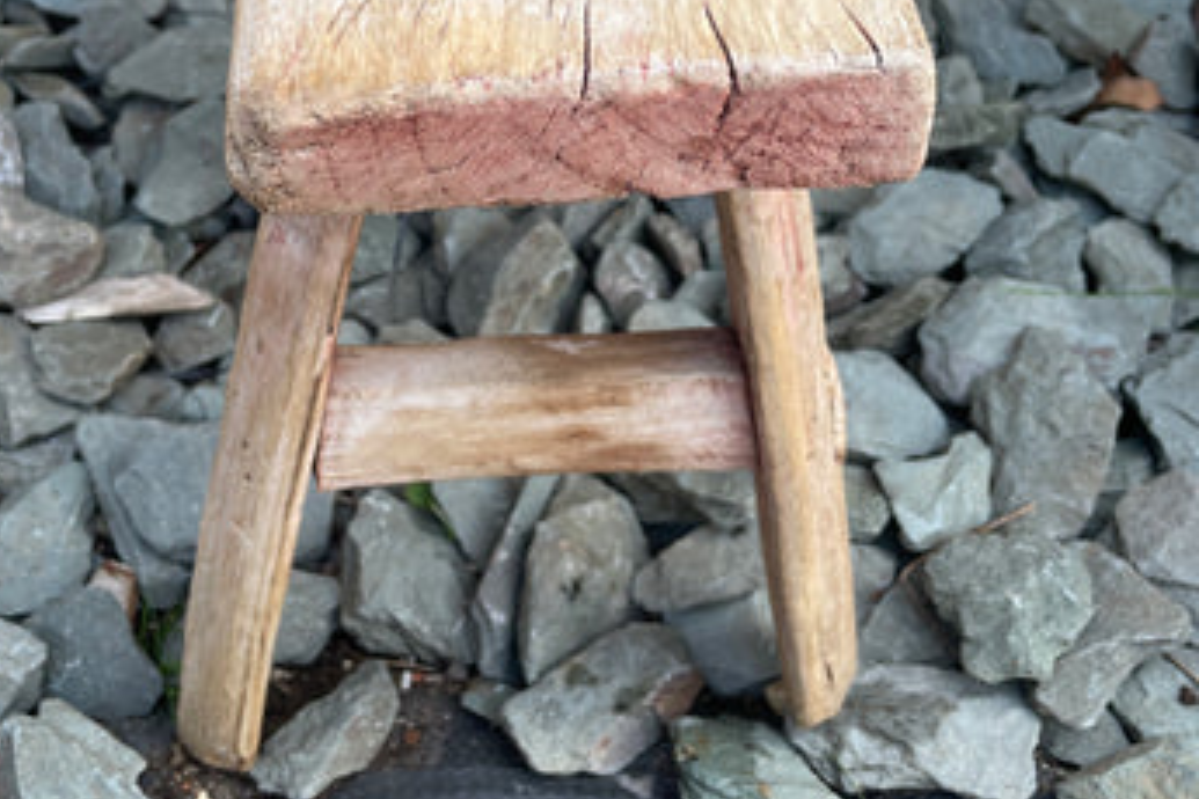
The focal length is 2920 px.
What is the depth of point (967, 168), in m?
1.016
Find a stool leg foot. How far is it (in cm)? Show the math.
Pixel: (262, 474)
Edge pixels: (206, 759), (311, 217)
Span in the image = √((311 - 206)² + (759 - 217)²) = 552 px
True span ≈ 14.4 cm
Depth = focal length · true span / span in the image = 2920 · 14.4 / 552 = 76.2 cm
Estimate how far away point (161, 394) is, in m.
0.931
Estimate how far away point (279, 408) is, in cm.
75.0
